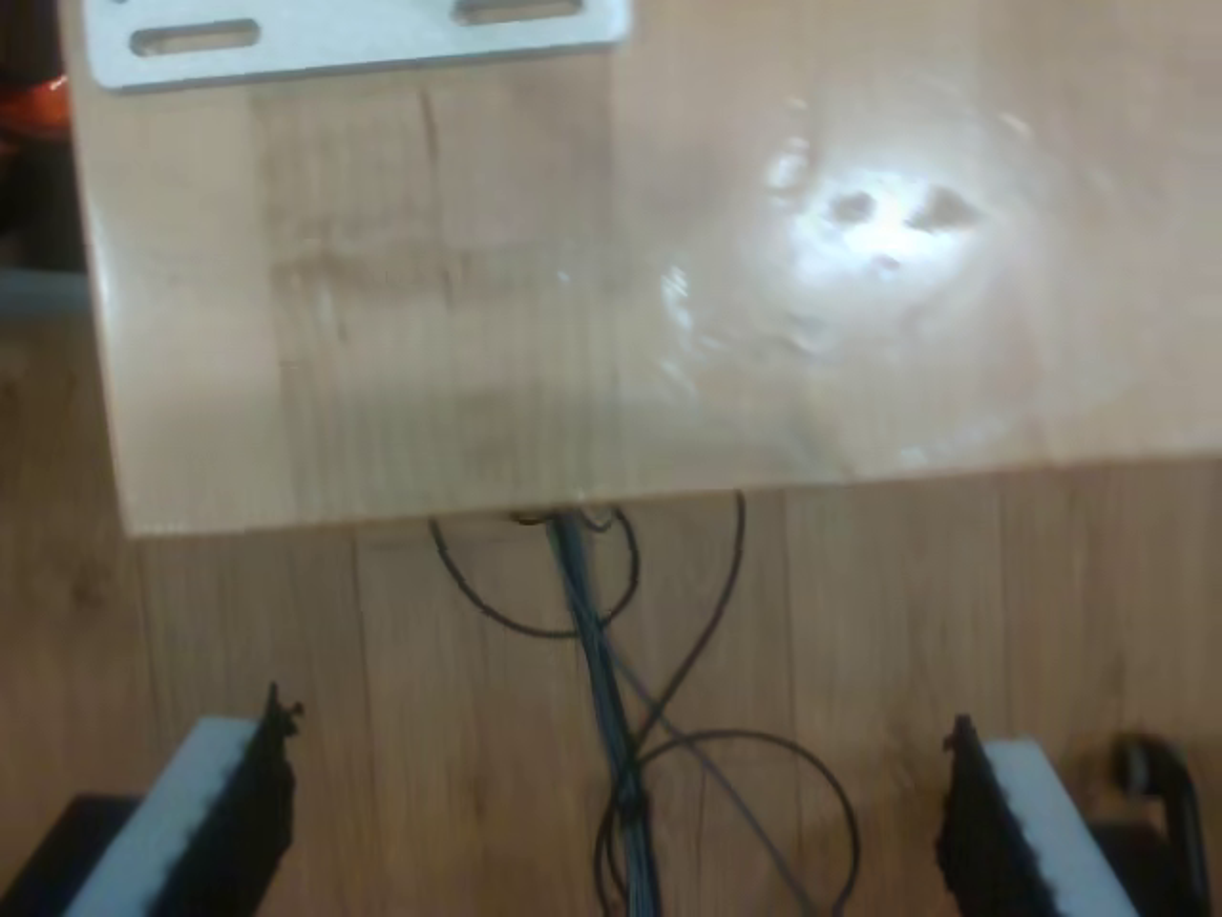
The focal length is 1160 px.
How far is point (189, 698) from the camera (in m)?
1.030
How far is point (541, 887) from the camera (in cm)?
106.0
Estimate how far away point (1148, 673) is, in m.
1.034
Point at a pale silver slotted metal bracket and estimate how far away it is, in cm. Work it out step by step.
Position in the image: (294, 37)
Edges: (86, 44), (600, 44)
Apparent size = 600 - 86 = 514 px
Real size ≈ 11.8 cm
Distance from the camera = focal length * real size / apparent size = 1160 * 11.8 / 514 = 26.6 cm
